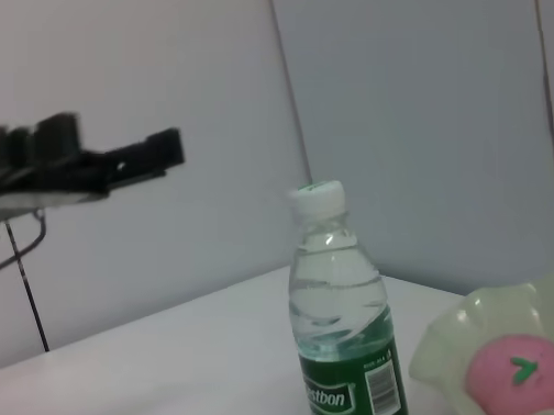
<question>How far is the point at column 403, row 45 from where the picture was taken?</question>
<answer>65.5 centimetres</answer>
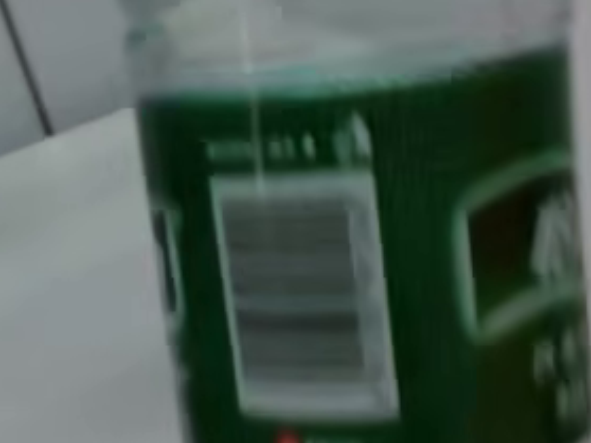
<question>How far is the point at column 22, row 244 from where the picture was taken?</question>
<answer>63.2 centimetres</answer>
